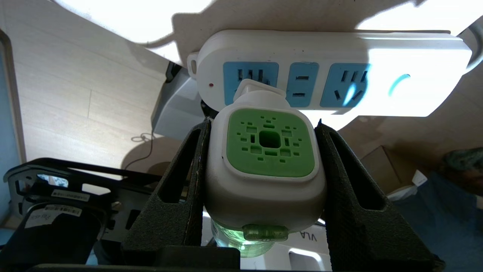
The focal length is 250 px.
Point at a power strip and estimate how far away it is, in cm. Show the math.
Pixel: (385, 74)
Opposite edges: (328, 113), (330, 32)
Apparent size = sqrt((330 - 328)^2 + (113 - 32)^2) = 81 px
Physical size ≈ 5.9 cm
Distance from the camera = focal length * physical size / apparent size = 250 * 5.9 / 81 = 18.2 cm
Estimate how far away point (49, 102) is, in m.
1.189
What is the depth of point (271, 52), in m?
0.165
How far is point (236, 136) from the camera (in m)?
0.095
